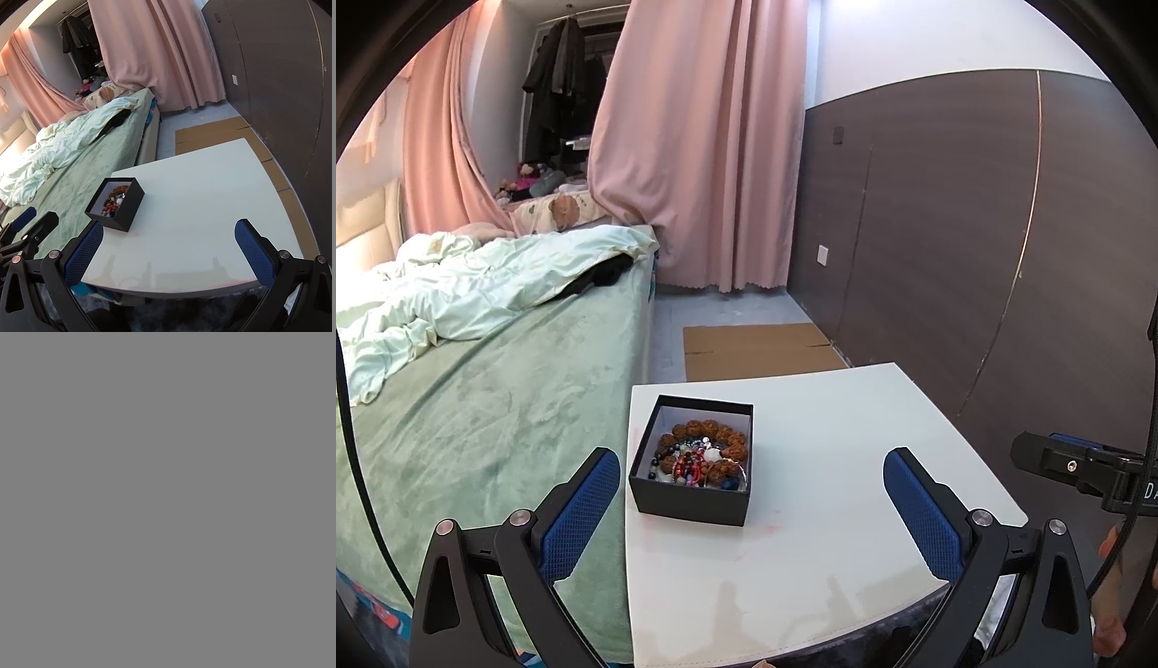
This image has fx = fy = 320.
Checking: how far is the white counter at column 850, row 452 from my camera right now? Answer in a sentence.
The camera is 356 mm from the white counter at column 850, row 452.
Please tell me the depth of the point at column 768, row 325 as seen from the camera. Tell me briefly.
1595 mm or so.
How far into the scene is the bed at column 491, row 411, counting from the camera? Tell me briefly.
Maybe 340 mm.
In this photo, does the point at column 636, row 580 lie less than 93 mm from the point the shot was taken from? (Y/N)
N
Between the bed at column 491, row 411 and the white counter at column 850, row 452, how far is it? Answer in a sentence.
The distance is about 498 mm.
Okay, the small black box at column 691, row 463 versus the point at column 768, row 110: which one's closer to the camera? Answer in a sentence.
It's the small black box at column 691, row 463.
Which is nearest the camera out of the point at column 524, row 162 and the point at column 942, row 384? Tell me briefly.
The point at column 942, row 384, it seems.
